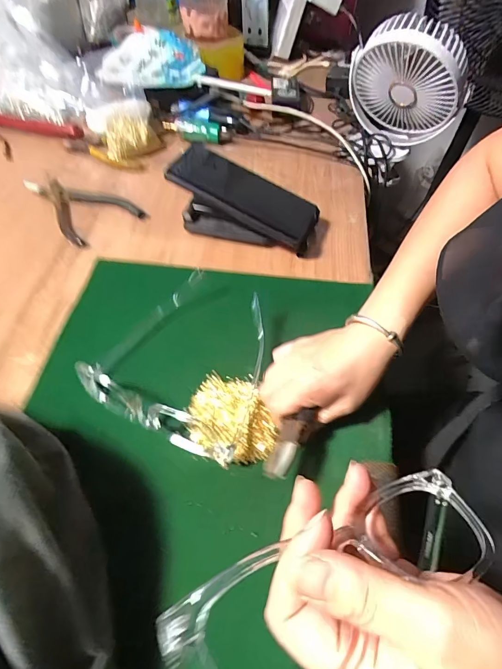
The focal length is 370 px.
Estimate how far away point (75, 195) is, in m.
0.46
